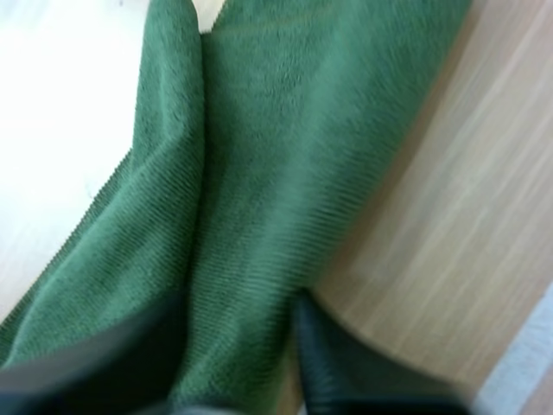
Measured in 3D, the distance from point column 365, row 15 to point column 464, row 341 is 0.127 meters.
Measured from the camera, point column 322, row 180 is 0.124 meters away.
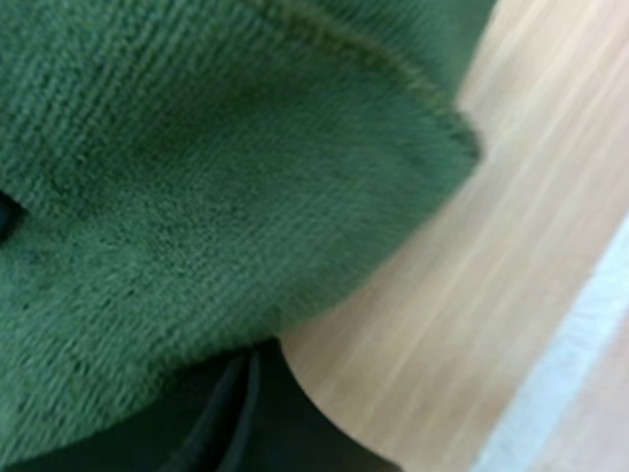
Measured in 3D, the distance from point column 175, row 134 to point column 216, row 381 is 0.053 meters.
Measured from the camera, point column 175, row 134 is 0.096 meters away.
